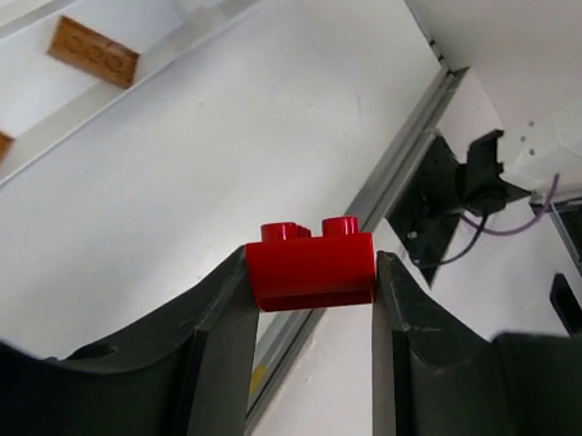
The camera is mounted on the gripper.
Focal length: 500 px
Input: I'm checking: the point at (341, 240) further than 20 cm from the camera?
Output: No.
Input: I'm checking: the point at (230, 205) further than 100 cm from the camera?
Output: No.
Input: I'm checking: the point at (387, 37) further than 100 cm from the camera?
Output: No.
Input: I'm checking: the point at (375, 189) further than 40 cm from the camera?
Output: Yes.
